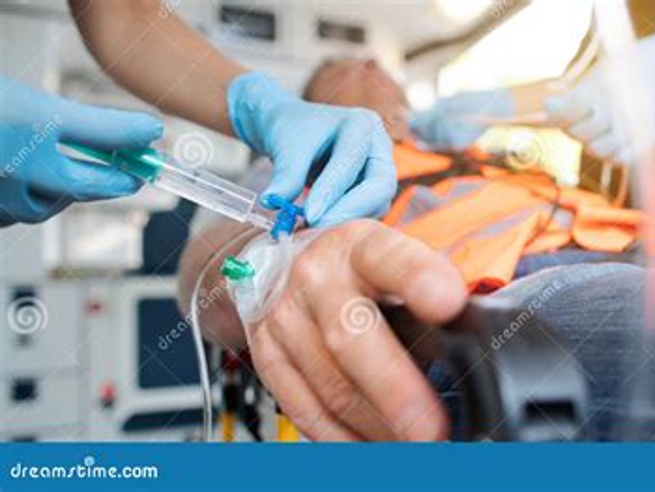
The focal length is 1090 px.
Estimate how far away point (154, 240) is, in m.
0.786
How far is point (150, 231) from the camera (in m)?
0.781
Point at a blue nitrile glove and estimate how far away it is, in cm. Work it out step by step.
Pixel: (315, 148)
Edge pixels: (229, 88), (390, 202)
Size in pixels = √((390 - 229)² + (202 - 88)²) = 197 px
Real size ≈ 13.0 cm
Distance = focal length · real size / size in pixels = 1090 · 13.0 / 197 = 71.9 cm
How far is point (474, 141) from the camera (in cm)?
77.3
